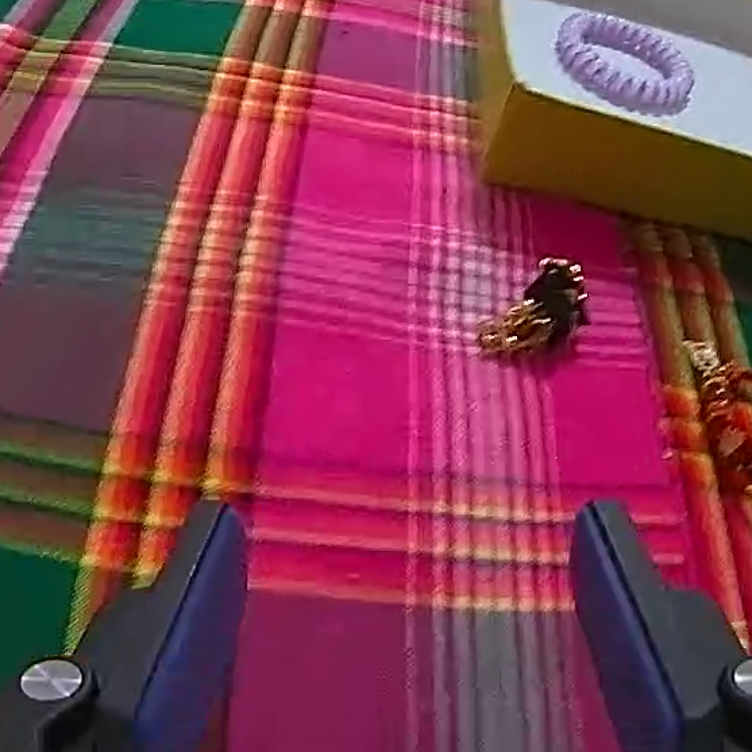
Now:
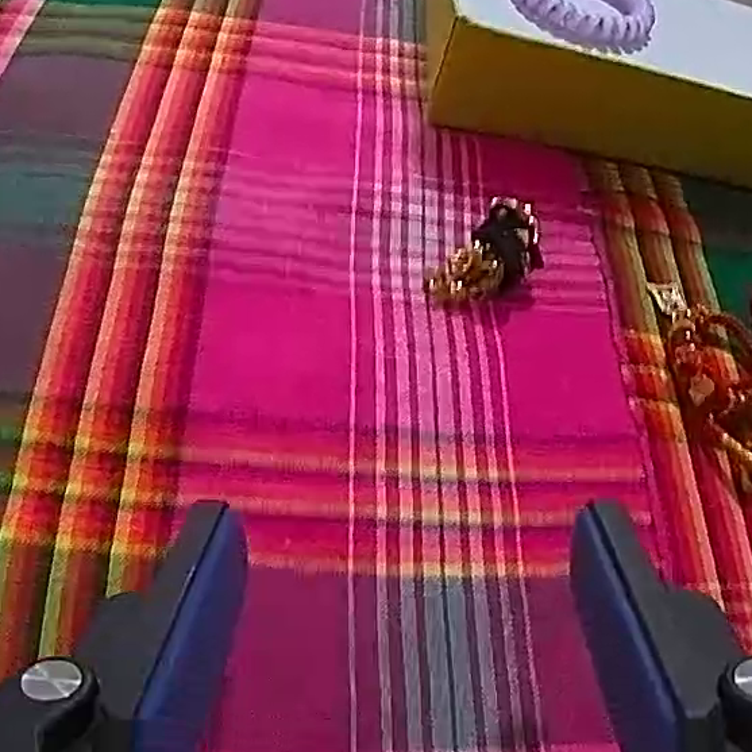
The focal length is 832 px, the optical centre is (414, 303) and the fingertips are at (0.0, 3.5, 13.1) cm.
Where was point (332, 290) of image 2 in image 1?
[393, 340]
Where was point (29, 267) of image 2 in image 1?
[101, 307]
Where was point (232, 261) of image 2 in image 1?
[300, 309]
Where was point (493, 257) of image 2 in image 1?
[544, 314]
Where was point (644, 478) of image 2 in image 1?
[678, 524]
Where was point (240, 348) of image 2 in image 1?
[307, 392]
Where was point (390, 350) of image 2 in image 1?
[447, 399]
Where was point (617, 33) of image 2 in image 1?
[658, 96]
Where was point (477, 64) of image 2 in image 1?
[528, 126]
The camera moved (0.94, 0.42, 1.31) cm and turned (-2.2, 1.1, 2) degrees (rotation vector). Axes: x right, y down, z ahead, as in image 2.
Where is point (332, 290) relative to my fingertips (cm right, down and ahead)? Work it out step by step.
Same point in image 1: (393, 340)
Lens distortion: small
With the camera's turn undone = (393, 340) rotated by (2.2, -1.1, -2) degrees = (378, 309)
Disparity in x = 378 − 332 = 46 px
Pixels from centre = 378 − 414 = -36 px
Depth = (focal length × move right − pixels from centre × move ahead) / disparity = (832 × 0.94 − (-36) × 1.31) / 46 = (782.08 − (-47.16)) / 46 = 829.24 / 46 = 18.0 cm
Right of the camera = (x − centre x) × depth / focal length = (332 − 414) × 18.0 / 832 = -1.8 cm
Down from the camera = (y − centre y) × depth / focal length = (290 − 303) × 18.0 / 832 = -0.3 cm
Offset = (right, down, depth) − fingertips = (-1.8, -0.3, 18.0) − (0.0, 3.5, 13.1) = (-1.8, -3.8, 4.9) cm
Between the fingers? no
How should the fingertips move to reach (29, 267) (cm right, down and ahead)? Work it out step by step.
Same point in image 1: (101, 307)
Lens distortion: too large to triangulate
Depth ≈ 16.6 cm
Right of the camera ≈ -8.3 cm
Down from the camera ≈ -0.8 cm
Offset = (right, down, depth) − fingertips = (-8.3, -0.8, 16.6) − (0.0, 3.5, 13.1) = (-8.3, -4.3, 3.5) cm
Between the fingers? no
